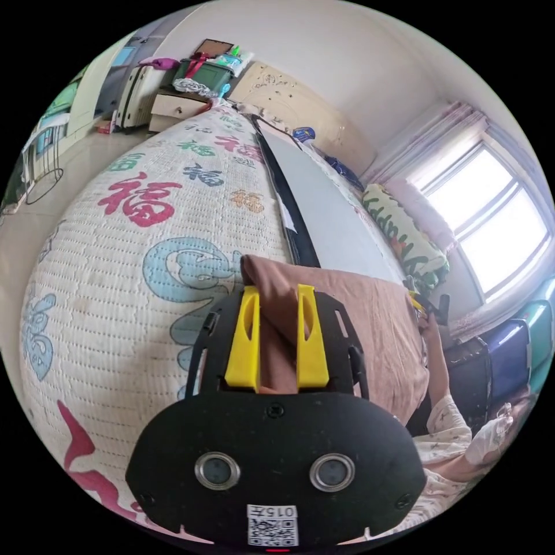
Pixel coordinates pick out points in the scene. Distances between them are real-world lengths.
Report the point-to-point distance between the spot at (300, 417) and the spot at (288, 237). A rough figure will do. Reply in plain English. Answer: Between the spot at (300, 417) and the spot at (288, 237), the distance is 254 millimetres.
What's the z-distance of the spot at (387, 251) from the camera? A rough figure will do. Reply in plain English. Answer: The depth of the spot at (387, 251) is 743 millimetres.
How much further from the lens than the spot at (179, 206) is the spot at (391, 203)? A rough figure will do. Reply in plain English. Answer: From the viewpoint, the spot at (391, 203) is farther than the spot at (179, 206) by approximately 829 millimetres.
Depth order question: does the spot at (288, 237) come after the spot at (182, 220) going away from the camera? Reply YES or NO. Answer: YES.
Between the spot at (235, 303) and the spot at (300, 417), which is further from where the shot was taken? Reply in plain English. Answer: Depth comparison of the spot at (300, 417) and the spot at (235, 303): the farther is the spot at (235, 303).
